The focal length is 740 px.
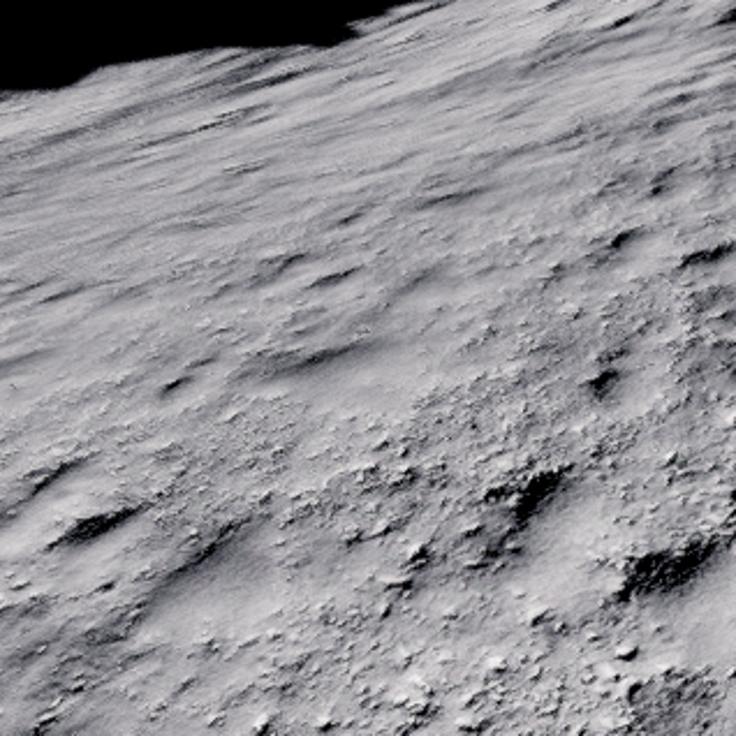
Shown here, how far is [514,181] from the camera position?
33.6 ft

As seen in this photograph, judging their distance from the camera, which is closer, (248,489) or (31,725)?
(31,725)

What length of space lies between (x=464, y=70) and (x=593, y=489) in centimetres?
1491

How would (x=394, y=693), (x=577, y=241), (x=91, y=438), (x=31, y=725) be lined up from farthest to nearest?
1. (x=577, y=241)
2. (x=91, y=438)
3. (x=31, y=725)
4. (x=394, y=693)

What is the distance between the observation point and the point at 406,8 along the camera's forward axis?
26.5 m

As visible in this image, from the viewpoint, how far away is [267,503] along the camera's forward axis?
17.8 feet

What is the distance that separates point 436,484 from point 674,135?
25.1ft

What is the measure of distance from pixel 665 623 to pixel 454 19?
22.7 meters

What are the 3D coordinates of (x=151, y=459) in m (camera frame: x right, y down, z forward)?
(-1.73, 0.78, 6.41)

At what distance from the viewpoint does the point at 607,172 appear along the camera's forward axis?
380 inches

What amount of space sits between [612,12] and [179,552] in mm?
17616

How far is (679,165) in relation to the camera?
9.20 m

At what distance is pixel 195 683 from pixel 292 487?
5.52ft

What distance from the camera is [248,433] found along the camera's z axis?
20.8ft

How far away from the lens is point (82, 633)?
477cm

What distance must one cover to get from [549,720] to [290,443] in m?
3.31

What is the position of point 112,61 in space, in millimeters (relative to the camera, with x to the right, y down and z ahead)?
(-10561, -12938, 35403)

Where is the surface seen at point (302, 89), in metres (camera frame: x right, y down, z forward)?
(-1.52, -7.18, 20.69)

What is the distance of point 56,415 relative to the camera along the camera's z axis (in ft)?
25.0

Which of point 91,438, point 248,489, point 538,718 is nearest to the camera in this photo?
point 538,718

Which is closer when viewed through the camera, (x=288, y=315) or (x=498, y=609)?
(x=498, y=609)

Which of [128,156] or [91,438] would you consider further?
[128,156]

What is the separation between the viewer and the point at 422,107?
1572 centimetres
